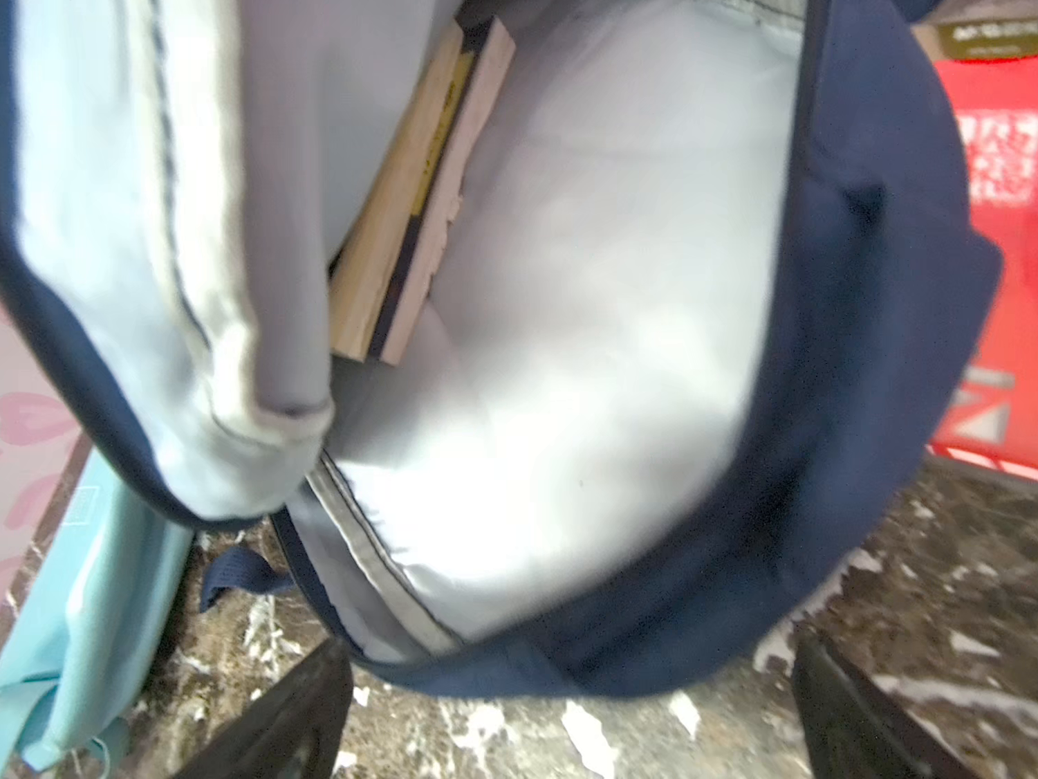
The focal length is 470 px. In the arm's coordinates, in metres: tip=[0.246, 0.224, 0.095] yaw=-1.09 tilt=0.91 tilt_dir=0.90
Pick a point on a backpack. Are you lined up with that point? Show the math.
Backpack: at (556, 506)
Spot straight below the gripper: (686, 594)
Error right in the picture ≈ -0.021 m
Error up in the picture ≈ 0.026 m
Picture right, in the arm's axes = (cos(yaw), sin(yaw)) = (cos(-1.09), sin(-1.09)) = (0.462, -0.887)
Picture up, in the arm's axes = (-sin(yaw), cos(yaw)) = (0.887, 0.462)
Move = error right × picture right + error up × picture up = -0.021 × (0.462, -0.887) + 0.026 × (0.887, 0.462) = (0.013, 0.031) m
Goal = tip + move = (0.246, 0.224) + (0.013, 0.031) = (0.259, 0.255) m
Length of the move = √(0.013² + 0.031²) = 0.034 m
Lined up (within 0.02 m)? 0.034 ≥ 0.02, so no
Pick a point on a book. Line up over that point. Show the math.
Book: at (487, 45)
Spot straight below the gripper: (686, 594)
Error right in the picture ≈ -0.042 m
Error up in the picture ≈ 0.188 m
Picture right, in the arm's axes = (cos(yaw), sin(yaw)) = (cos(-1.09), sin(-1.09)) = (0.462, -0.887)
Picture up, in the arm's axes = (-sin(yaw), cos(yaw)) = (0.887, 0.462)
Move = error right × picture right + error up × picture up = -0.042 × (0.462, -0.887) + 0.188 × (0.887, 0.462) = (0.147, 0.124) m
Goal = tip + move = (0.246, 0.224) + (0.147, 0.124) = (0.393, 0.348) m
Length of the move = √(0.147² + 0.124²) = 0.192 m
Lined up before the move (within 0.02 m)? 0.192 ≥ 0.02, so no
